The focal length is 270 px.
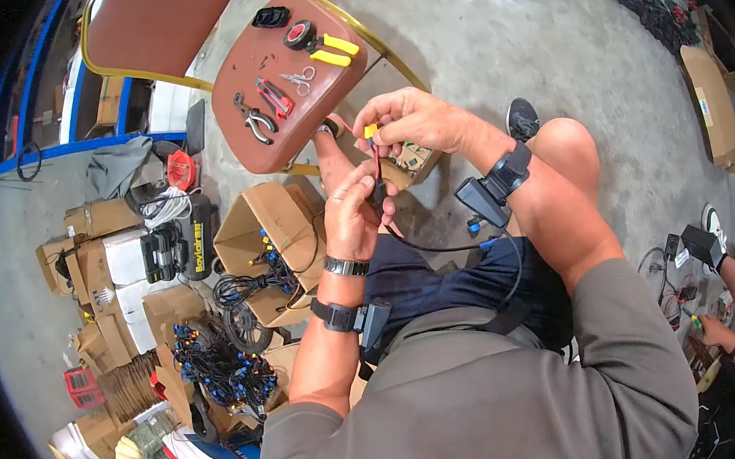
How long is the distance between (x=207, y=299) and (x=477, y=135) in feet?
6.053

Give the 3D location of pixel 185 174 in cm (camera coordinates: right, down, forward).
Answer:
(-106.6, -32.1, 126.9)

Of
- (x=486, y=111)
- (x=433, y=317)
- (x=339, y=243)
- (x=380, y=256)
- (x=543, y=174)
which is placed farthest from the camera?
(x=486, y=111)

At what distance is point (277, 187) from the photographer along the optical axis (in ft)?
2.826

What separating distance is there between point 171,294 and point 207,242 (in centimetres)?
55.8

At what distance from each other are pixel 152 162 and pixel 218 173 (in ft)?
1.743

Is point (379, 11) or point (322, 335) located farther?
point (379, 11)

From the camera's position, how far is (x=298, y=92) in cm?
44.3

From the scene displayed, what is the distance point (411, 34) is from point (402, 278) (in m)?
0.780

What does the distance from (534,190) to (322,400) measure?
37.6cm

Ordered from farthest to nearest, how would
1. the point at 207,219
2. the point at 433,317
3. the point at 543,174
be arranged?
the point at 207,219 → the point at 433,317 → the point at 543,174

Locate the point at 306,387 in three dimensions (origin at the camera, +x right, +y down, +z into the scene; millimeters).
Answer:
(-86, 216, 315)

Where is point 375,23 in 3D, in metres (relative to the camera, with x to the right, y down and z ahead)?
(0.021, -0.742, 0.748)

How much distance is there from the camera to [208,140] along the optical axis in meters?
1.277

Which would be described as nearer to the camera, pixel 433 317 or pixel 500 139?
pixel 500 139

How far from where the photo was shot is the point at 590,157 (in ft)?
0.803

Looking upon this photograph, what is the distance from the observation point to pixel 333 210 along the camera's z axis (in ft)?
1.107

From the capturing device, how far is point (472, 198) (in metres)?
0.294

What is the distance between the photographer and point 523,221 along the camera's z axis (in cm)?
27.8

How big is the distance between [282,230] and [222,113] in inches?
15.42

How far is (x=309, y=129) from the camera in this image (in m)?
0.493

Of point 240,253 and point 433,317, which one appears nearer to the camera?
point 433,317

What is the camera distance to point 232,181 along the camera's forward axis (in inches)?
50.51
